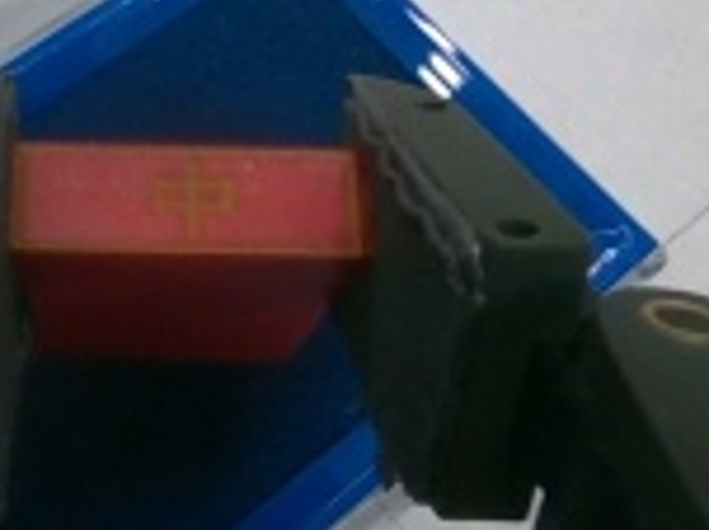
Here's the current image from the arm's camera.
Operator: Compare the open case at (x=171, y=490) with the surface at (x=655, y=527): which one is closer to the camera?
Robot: surface at (x=655, y=527)
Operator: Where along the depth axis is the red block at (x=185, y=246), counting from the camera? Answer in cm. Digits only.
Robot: 9.2
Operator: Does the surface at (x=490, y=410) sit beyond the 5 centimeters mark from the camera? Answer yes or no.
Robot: yes
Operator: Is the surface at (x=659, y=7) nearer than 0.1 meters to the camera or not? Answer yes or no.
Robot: no
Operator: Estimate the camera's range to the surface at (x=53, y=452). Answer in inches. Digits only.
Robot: 5.2
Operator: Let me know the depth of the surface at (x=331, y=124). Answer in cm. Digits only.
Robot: 16.1
